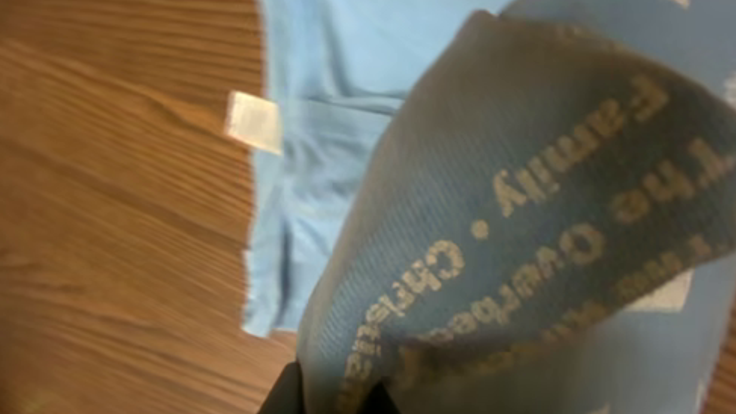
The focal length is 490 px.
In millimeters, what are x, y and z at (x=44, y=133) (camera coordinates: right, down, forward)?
(-232, -53, 331)

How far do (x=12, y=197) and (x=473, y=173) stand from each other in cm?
40.3

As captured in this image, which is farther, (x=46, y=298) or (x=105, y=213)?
(x=46, y=298)

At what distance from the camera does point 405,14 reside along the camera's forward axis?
235 mm

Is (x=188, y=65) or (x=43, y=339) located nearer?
(x=188, y=65)

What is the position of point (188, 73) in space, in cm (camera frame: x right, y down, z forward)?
(-10.8, -8.0, 28.5)

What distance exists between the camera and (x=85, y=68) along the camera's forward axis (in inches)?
12.10

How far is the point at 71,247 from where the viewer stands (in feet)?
1.146

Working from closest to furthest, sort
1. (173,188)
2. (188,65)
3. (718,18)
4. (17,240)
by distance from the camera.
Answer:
(718,18) < (188,65) < (173,188) < (17,240)

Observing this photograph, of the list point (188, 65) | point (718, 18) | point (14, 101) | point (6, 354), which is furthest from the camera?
point (6, 354)

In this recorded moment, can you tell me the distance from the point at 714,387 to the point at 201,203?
0.942 feet

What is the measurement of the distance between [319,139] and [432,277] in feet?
0.600

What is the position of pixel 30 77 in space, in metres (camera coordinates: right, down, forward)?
(-0.236, -0.091, 0.323)

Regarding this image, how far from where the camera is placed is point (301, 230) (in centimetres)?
28.1

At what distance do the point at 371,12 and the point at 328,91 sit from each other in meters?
0.043

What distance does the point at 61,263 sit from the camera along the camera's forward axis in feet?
1.172

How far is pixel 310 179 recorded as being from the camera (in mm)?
265

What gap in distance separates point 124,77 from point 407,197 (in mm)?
280

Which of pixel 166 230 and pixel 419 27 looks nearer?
pixel 419 27

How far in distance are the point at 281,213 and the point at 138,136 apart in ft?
0.371

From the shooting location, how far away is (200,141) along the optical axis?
29.3 cm

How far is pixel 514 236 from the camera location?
8.2 cm

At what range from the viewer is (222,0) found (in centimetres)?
26.8
